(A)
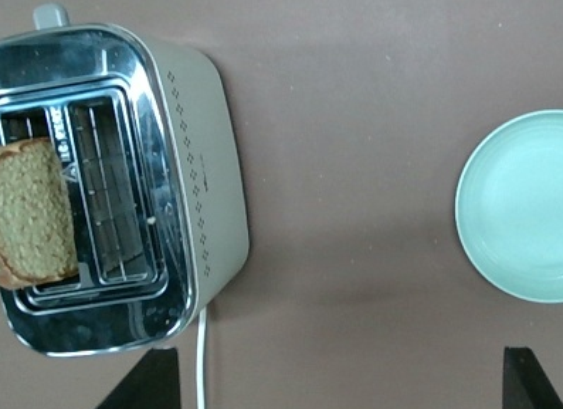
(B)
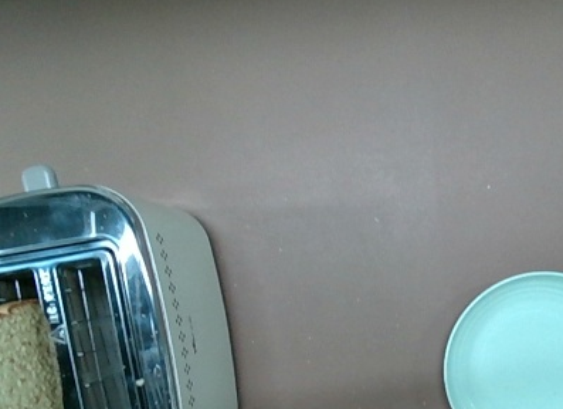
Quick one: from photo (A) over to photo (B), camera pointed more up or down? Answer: up
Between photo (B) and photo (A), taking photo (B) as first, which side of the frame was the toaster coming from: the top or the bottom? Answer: the bottom
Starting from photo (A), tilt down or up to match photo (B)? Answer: up
